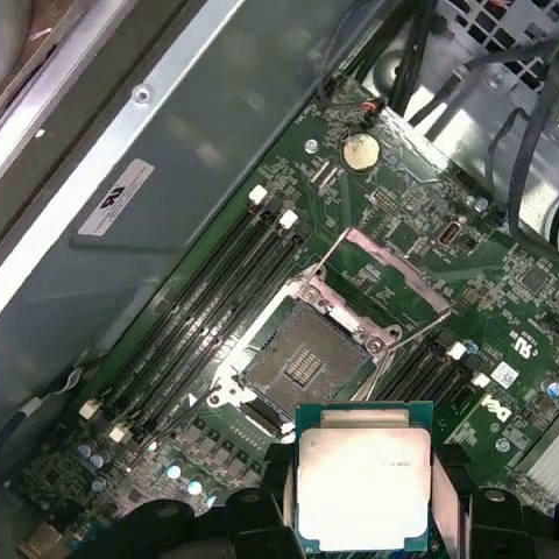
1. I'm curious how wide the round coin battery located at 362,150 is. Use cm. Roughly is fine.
I'd estimate 2 centimeters.
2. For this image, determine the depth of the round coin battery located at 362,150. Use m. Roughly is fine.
That's 0.25 meters.
